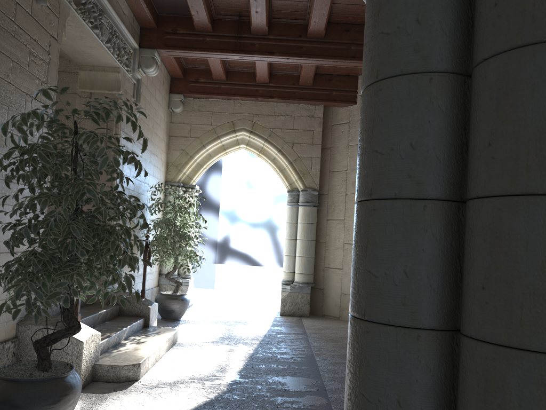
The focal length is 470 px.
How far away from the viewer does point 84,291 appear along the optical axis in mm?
2235

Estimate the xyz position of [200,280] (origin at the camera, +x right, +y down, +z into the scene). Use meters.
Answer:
(-1.94, 1.42, 12.59)

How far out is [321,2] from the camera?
4.24m

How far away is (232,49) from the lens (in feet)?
16.3

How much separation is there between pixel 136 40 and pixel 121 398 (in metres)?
3.63

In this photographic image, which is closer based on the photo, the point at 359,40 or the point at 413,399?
the point at 413,399

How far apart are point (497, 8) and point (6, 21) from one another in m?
2.69

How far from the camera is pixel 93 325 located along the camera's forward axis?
12.6ft

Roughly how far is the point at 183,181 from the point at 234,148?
34.3 inches

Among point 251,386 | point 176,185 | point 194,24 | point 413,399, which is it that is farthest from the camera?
point 176,185

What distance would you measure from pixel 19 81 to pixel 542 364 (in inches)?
117

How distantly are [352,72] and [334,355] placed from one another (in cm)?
390

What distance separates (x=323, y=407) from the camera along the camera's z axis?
285 cm

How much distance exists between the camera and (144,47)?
4.97 meters

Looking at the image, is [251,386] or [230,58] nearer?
[251,386]

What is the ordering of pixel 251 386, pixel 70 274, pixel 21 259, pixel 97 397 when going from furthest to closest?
1. pixel 251 386
2. pixel 97 397
3. pixel 21 259
4. pixel 70 274

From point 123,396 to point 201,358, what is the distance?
1080 millimetres

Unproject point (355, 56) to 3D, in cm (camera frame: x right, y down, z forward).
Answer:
(87, -180, 497)

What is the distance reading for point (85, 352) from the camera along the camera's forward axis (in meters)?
2.92

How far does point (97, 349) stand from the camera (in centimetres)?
312

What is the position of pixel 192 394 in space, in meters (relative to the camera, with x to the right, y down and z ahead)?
(-0.50, 1.04, 2.93)

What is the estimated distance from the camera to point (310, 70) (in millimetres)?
5899

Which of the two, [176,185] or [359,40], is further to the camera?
[176,185]
